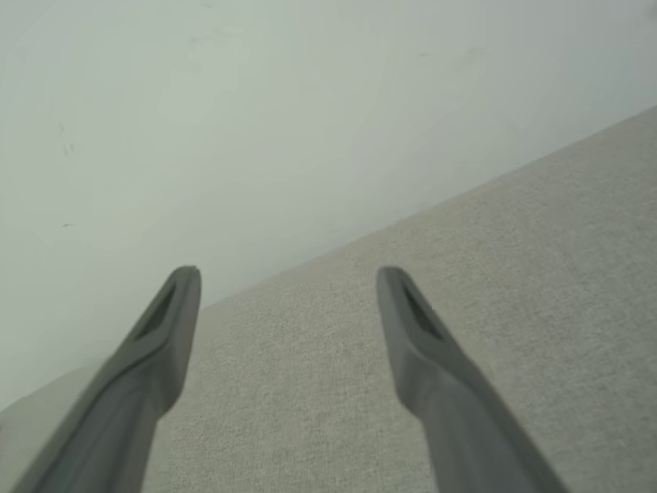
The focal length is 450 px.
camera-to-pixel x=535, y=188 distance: 39.2 cm
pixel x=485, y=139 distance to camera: 61.4 cm
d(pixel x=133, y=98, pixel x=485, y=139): 48.3 cm
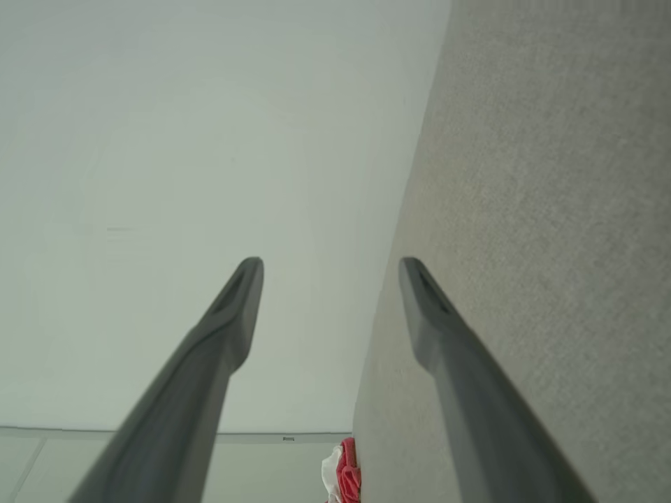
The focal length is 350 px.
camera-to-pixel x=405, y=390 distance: 36.7 cm
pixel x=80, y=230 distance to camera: 68.7 cm
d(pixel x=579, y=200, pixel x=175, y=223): 69.2 cm
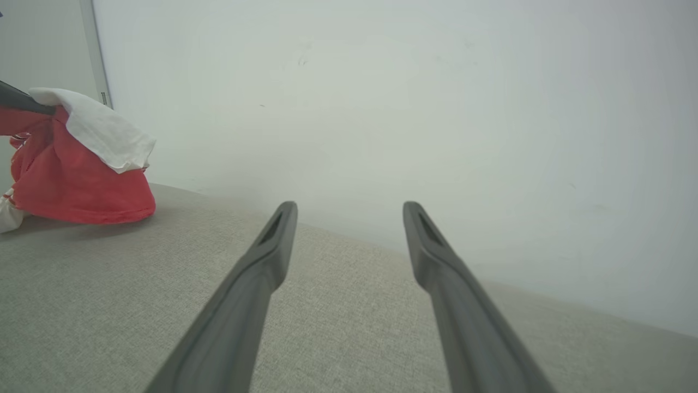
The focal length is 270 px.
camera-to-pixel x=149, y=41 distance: 68.7 cm
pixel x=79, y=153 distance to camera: 30.0 cm
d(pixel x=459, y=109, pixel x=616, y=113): 21.4 cm
